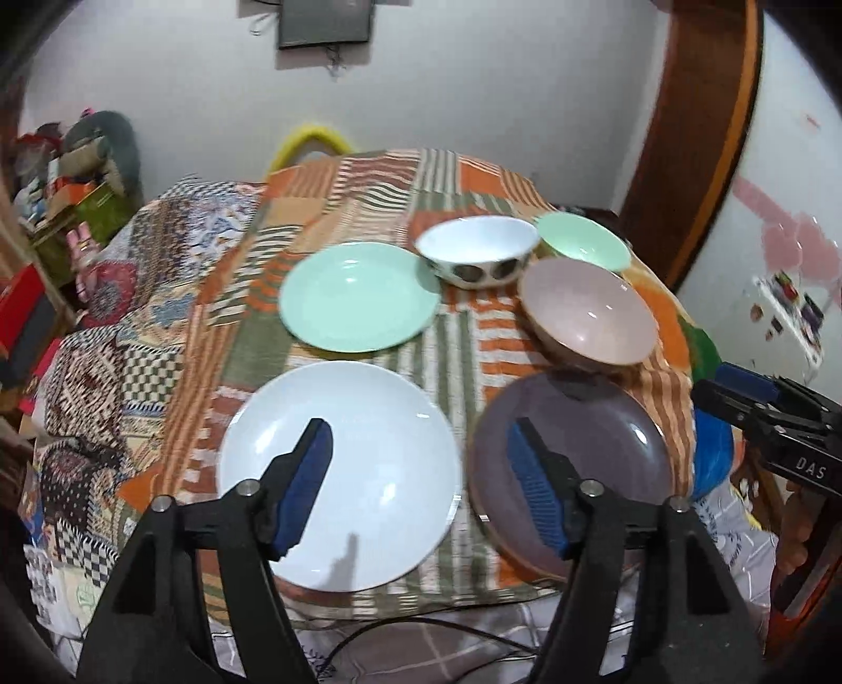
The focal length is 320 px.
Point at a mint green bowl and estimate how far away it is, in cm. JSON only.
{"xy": [584, 242], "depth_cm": 43.6}
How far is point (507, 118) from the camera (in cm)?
141.2
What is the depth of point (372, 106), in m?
1.209
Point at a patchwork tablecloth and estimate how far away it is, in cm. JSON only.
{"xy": [463, 174], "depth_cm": 72.5}
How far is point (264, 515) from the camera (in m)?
0.063
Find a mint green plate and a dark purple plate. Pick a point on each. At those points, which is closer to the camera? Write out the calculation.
Mint green plate: pixel (361, 295), depth ≈ 37.7 cm
Dark purple plate: pixel (605, 430), depth ≈ 25.3 cm
Comparison: 25.3 < 37.7
Closer to the camera: dark purple plate
